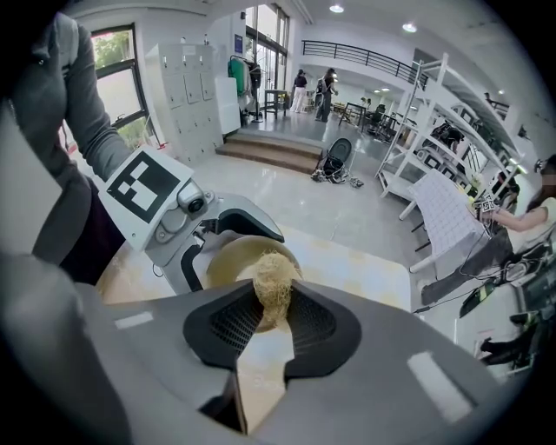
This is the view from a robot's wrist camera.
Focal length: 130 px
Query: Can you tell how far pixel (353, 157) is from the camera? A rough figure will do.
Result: Its depth is about 183 centimetres.
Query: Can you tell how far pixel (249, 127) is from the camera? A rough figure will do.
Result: Its depth is about 242 centimetres.
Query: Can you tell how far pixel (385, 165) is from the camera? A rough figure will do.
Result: Its depth is about 171 centimetres.
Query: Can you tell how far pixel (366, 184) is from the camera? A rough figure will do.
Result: Its depth is about 171 centimetres.
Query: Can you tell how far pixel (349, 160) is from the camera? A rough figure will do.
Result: Its depth is about 185 centimetres.
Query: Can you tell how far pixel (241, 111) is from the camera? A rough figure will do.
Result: Its depth is about 255 centimetres.
